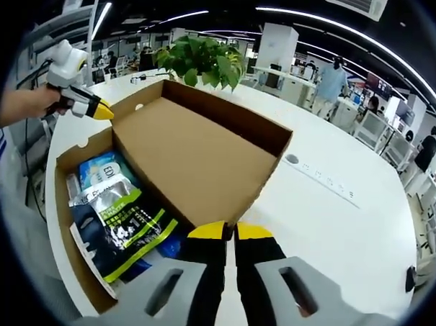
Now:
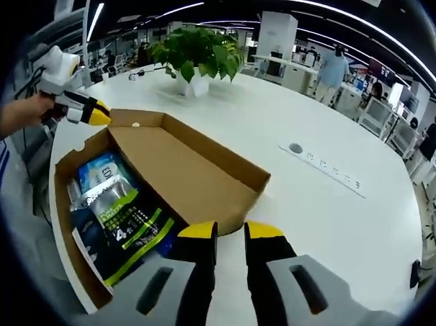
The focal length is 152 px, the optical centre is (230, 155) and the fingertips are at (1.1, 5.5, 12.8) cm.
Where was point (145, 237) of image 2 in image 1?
[147, 236]
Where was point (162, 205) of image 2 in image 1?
[165, 205]
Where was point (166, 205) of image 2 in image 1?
[170, 205]
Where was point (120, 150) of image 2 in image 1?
[123, 148]
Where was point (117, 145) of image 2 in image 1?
[121, 143]
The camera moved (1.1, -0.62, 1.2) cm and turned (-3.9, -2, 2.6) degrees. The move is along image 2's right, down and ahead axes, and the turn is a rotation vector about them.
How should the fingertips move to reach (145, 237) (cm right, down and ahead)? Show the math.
In image 1: (147, 236)
Lens distortion: too large to triangulate
Estimated depth ≈ 13.0 cm
Right of the camera ≈ -9.3 cm
Down from the camera ≈ 9.0 cm
From the fingertips = (right, down, depth) - fingertips = (-9.3, 9.0, 13.0) - (1.1, 5.5, 12.8) = (-10.4, 3.5, 0.2) cm
Between the fingers? no
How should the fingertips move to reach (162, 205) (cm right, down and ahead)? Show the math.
In image 1: (165, 205)
Lens distortion: too large to triangulate
Estimated depth ≈ 15.9 cm
Right of the camera ≈ -7.9 cm
Down from the camera ≈ 5.9 cm
From the fingertips = (right, down, depth) - fingertips = (-7.9, 5.9, 15.9) - (1.1, 5.5, 12.8) = (-9.0, 0.4, 3.1) cm
Between the fingers? no
